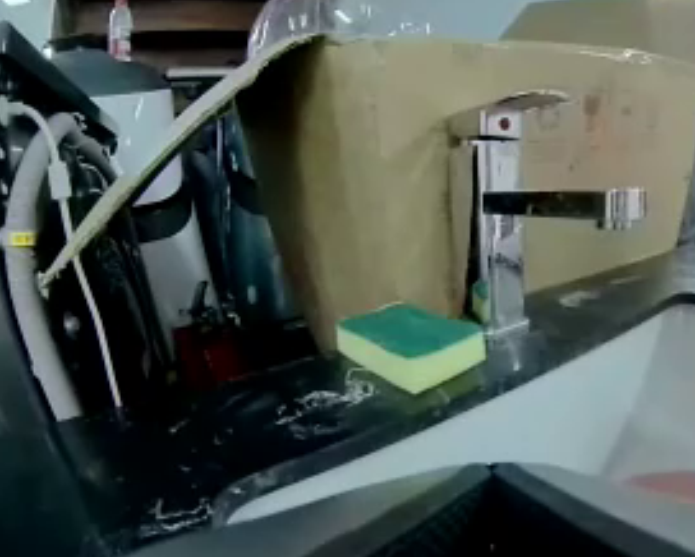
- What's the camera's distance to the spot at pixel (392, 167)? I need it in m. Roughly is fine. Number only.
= 0.28
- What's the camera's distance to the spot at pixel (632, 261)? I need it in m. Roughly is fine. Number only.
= 0.41
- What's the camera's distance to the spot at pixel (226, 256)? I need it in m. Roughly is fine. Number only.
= 1.46
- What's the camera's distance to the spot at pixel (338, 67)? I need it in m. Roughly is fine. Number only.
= 0.26
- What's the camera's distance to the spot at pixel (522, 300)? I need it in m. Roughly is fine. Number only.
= 0.27
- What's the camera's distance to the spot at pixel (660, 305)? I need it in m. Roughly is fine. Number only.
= 0.28
